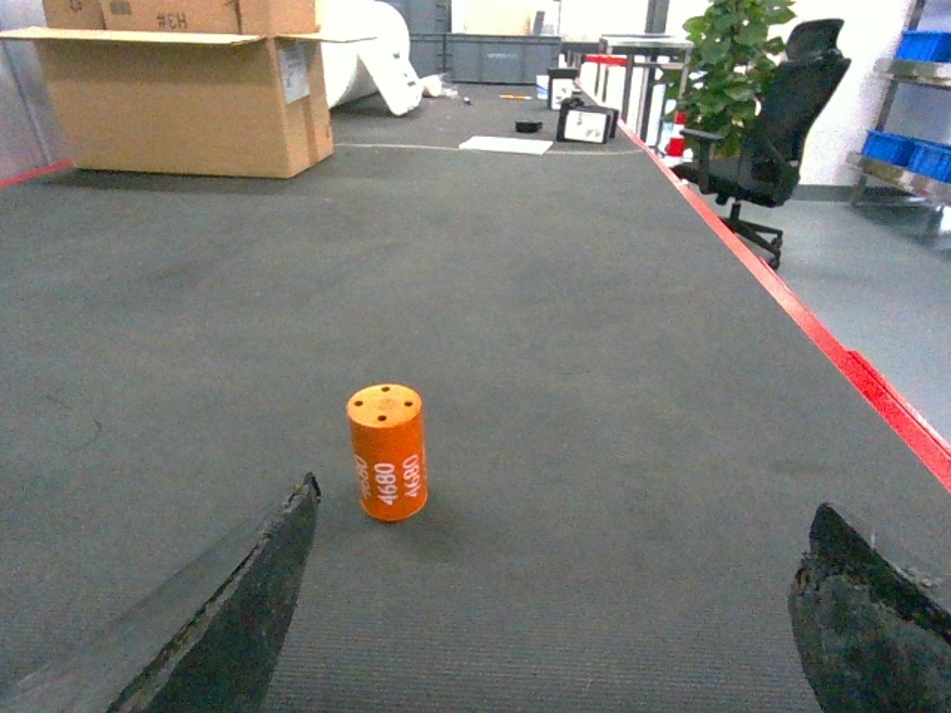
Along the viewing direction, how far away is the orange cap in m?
Around 0.363 m.
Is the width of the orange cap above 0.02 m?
Yes.
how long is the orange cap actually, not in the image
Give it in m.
It comes to about 0.091 m.
